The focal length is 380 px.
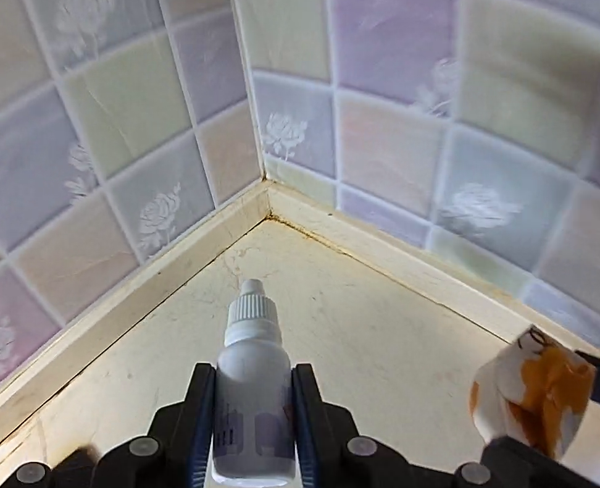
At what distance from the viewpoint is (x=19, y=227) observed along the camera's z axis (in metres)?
0.207

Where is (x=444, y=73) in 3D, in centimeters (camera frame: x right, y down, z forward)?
(9.5, -11.0, 21.7)

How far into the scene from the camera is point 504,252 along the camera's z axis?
0.864 ft

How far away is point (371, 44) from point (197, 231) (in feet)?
0.729

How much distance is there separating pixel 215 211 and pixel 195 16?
0.179 m

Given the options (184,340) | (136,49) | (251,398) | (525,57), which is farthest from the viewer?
(184,340)

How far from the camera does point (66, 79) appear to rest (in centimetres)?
19.5

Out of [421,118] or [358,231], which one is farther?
[358,231]

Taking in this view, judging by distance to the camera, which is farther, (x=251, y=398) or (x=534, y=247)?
(x=534, y=247)

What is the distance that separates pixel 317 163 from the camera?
333mm

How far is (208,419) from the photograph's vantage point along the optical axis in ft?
0.326

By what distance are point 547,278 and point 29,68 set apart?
1.254 ft

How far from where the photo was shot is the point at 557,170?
203mm

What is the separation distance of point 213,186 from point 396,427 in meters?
0.257

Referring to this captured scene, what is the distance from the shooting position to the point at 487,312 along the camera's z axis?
0.297 m

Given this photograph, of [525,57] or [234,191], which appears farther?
[234,191]

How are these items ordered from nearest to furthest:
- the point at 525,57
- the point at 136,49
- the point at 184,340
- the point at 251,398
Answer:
the point at 251,398
the point at 525,57
the point at 136,49
the point at 184,340

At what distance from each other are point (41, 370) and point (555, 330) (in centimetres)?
42.9

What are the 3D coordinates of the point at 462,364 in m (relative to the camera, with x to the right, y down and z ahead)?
(0.142, 0.100, 0.295)

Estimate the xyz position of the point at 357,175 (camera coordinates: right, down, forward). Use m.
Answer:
(0.048, -0.057, 0.315)

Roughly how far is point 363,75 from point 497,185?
0.396ft

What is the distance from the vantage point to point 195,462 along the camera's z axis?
75mm

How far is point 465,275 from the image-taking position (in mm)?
298
